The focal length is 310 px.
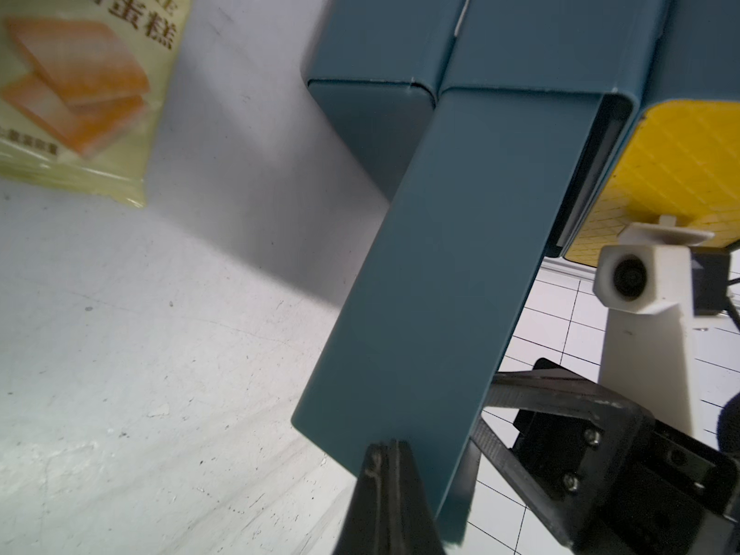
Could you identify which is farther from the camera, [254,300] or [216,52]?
[254,300]

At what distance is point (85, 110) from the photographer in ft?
0.29

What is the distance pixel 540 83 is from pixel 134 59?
5.21 inches

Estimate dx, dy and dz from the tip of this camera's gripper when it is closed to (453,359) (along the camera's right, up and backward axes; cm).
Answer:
(2.6, 2.5, -0.9)

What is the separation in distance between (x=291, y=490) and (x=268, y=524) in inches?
1.10

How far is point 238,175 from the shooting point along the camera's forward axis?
0.15 metres

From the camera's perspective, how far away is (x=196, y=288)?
0.14 metres

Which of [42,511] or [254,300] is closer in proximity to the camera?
[42,511]

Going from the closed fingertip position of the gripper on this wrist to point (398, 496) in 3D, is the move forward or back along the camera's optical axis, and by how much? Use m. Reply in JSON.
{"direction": "back", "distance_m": 0.021}

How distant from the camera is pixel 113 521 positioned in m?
0.14

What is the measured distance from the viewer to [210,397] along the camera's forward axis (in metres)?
0.17

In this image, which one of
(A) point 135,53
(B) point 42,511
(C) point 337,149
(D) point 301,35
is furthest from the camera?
(C) point 337,149

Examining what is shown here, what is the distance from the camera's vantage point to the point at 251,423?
0.680 ft

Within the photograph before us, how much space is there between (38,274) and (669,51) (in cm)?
21.1

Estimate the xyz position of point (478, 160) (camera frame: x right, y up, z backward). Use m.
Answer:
(0.041, 0.041, -0.116)

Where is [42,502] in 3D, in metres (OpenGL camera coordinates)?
(-0.118, -0.076, -0.115)

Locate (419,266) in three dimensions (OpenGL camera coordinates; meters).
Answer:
(0.019, 0.004, -0.116)

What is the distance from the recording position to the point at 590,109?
10.4 cm

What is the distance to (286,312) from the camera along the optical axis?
8.20 inches

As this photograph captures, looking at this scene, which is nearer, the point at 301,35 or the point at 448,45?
the point at 448,45

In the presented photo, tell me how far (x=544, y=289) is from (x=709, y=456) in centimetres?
74.2

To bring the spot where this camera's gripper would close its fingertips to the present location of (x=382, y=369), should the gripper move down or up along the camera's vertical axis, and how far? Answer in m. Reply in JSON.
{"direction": "up", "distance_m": 0.020}

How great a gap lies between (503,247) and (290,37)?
13.7 centimetres

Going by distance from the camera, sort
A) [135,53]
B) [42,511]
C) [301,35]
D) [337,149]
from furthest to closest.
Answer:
[337,149], [301,35], [42,511], [135,53]

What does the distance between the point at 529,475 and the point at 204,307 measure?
0.553 feet

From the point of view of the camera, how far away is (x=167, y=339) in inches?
5.50

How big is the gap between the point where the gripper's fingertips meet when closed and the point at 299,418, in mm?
38
